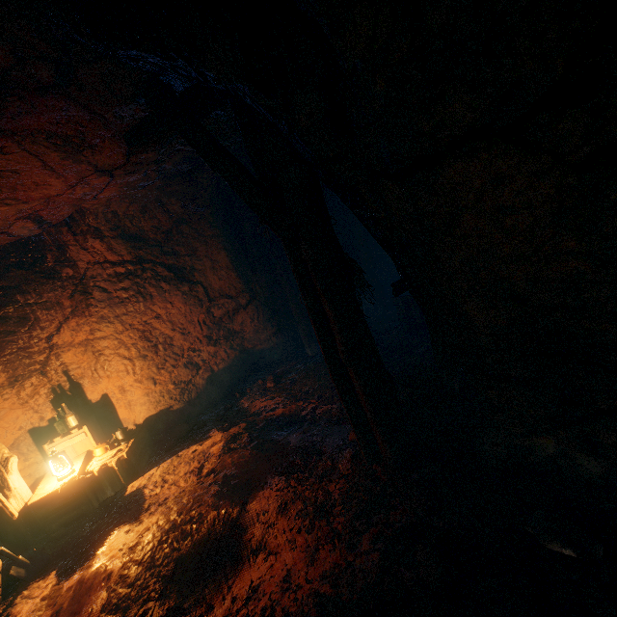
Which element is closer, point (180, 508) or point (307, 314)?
point (180, 508)

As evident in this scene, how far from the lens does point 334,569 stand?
99.6 inches

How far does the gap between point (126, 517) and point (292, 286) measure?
209 inches

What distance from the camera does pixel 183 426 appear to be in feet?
19.5

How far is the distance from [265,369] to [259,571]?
5.44m

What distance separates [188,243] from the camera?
22.6 ft

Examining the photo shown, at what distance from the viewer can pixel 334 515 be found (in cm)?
306

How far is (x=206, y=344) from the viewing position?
7340mm

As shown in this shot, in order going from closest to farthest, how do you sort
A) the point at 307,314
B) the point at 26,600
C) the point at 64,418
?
the point at 26,600 → the point at 64,418 → the point at 307,314

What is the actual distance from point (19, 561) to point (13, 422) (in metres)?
2.94

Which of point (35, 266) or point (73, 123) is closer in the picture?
point (73, 123)

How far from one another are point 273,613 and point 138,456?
3.86 meters

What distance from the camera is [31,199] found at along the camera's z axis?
429 cm

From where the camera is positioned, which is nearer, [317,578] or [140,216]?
[317,578]

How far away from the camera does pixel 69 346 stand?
6.10 m

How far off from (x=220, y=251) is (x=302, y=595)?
6119mm

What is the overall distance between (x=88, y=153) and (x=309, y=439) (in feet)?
15.0

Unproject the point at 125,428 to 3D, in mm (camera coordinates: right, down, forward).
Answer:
(-3208, 2108, 5418)

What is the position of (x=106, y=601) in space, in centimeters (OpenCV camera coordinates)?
(-197, 285, 301)

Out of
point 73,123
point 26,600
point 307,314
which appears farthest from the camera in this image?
point 307,314

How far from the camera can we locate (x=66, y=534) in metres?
4.27

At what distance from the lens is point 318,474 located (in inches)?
145

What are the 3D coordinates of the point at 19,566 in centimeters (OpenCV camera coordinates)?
(-342, 305, 365)
